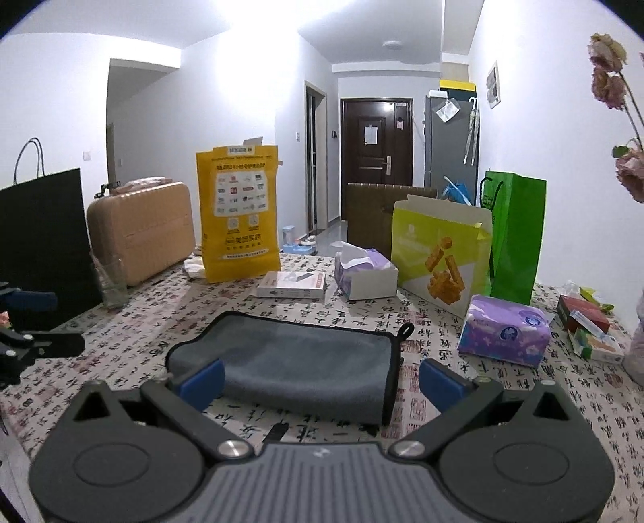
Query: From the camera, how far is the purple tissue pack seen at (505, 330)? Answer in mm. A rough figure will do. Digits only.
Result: 362
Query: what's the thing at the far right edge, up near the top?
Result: dusty pink flowers on a stem
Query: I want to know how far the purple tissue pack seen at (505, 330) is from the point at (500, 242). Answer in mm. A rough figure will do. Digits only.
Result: 201
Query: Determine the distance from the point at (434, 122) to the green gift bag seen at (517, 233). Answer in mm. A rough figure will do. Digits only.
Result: 2782
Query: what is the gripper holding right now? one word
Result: nothing
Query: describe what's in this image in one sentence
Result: A robot gripper faces a table with a patterned cloth holding a gray zip pouch, tissue packs, bags and a brown case, in a white-walled home with a dark door at the back.
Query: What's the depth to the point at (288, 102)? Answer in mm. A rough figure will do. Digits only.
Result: 2817
